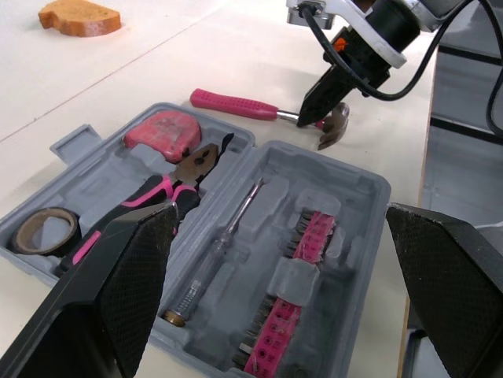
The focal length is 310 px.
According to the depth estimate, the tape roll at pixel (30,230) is 8.5 inches from the camera.
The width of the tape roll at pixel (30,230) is 1.7 inches.
